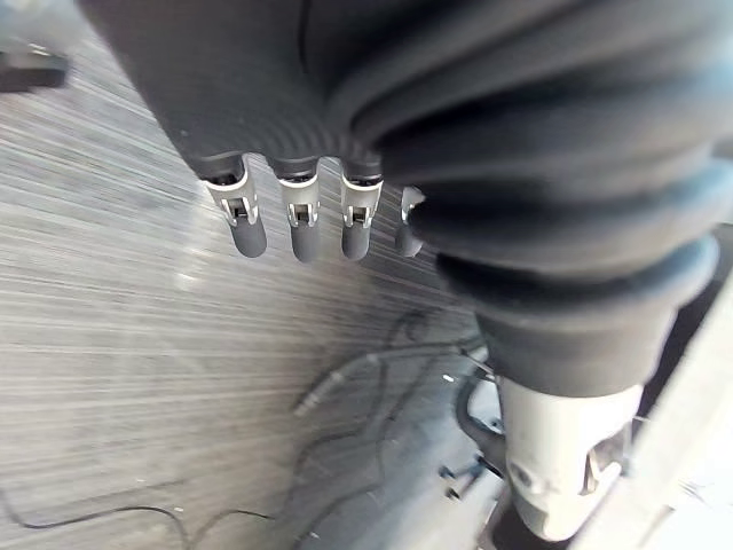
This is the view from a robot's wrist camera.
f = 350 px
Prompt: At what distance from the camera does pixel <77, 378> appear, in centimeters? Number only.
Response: 60.1

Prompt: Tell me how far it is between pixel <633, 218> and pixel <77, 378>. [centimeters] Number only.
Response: 79.9

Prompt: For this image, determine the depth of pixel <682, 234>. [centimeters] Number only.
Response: 6.3

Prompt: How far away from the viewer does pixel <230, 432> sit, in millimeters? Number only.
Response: 831

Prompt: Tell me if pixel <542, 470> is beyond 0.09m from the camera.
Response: yes

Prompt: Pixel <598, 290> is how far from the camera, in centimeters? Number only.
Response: 7.7

